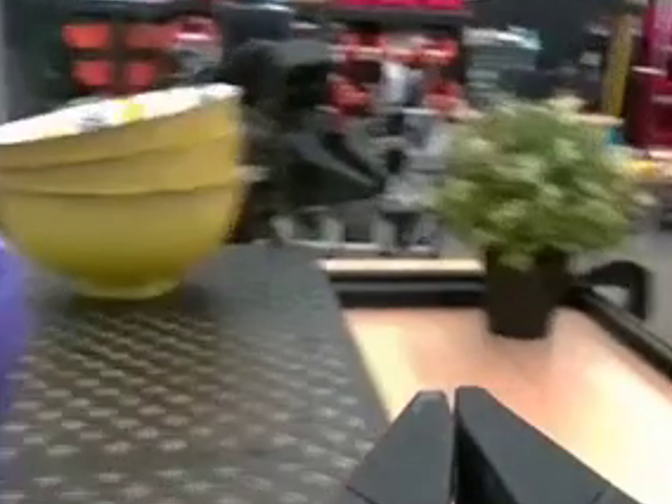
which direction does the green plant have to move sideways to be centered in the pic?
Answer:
left
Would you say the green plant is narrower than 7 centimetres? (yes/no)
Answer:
no
